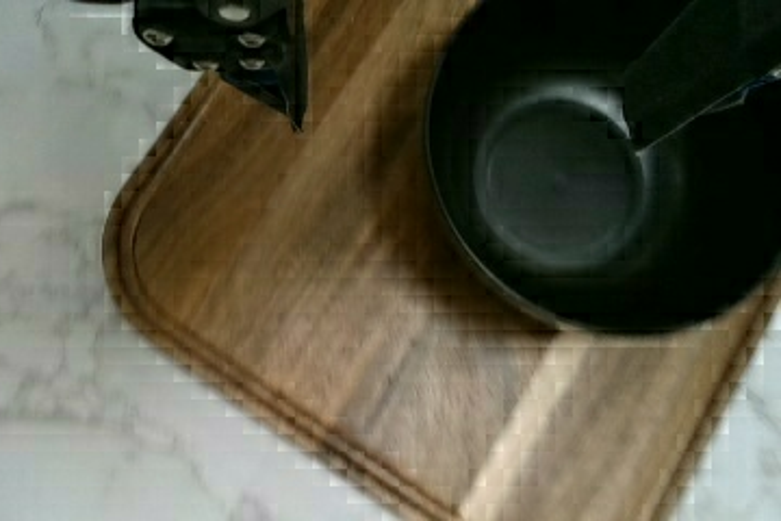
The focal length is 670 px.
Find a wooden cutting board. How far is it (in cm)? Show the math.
Pixel: (287, 274)
Endpoints: (196, 89), (699, 446)
Apparent span = √((699 − 196)² + (446 − 89)²) = 617 px
Real span ≈ 30.8 cm
Depth = focal length × real span / apparent span = 670 × 30.8 / 617 = 33.4 cm
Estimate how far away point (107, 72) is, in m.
0.36
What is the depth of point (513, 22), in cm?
31.6
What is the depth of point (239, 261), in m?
0.33
